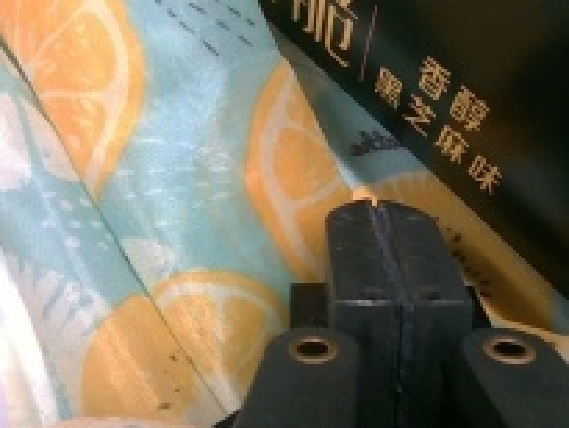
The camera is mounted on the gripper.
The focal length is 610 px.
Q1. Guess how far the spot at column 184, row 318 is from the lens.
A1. 8.4 cm

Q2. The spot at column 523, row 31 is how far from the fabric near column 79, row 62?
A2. 6.7 cm

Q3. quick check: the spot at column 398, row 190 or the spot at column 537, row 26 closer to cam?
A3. the spot at column 537, row 26

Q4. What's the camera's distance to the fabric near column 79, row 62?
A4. 9.6 cm

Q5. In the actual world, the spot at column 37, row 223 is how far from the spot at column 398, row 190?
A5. 6.0 cm

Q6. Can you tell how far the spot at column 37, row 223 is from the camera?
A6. 9.0 cm

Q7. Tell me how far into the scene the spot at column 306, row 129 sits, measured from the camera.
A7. 9.6 cm

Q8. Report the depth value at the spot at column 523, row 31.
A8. 8.3 cm

